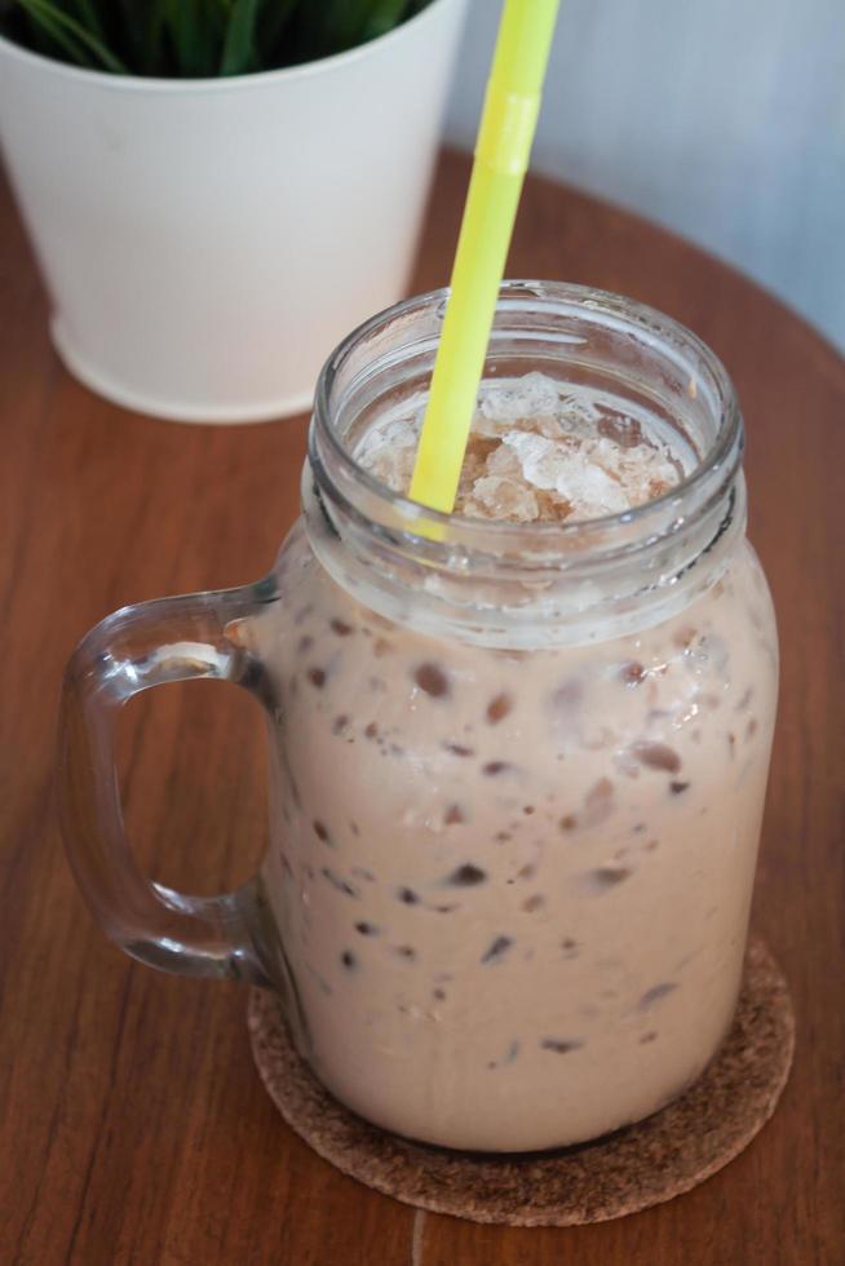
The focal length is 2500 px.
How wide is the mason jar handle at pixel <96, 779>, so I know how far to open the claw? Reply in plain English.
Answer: I'd estimate 3.9 cm.
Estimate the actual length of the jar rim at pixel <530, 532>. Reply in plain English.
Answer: Looks like 6.9 cm.
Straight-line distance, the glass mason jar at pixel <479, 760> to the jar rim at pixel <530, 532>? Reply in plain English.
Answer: The distance is about 3.9 cm.
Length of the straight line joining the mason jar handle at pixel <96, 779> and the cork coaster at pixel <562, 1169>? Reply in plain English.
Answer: My estimate is 11.1 cm.
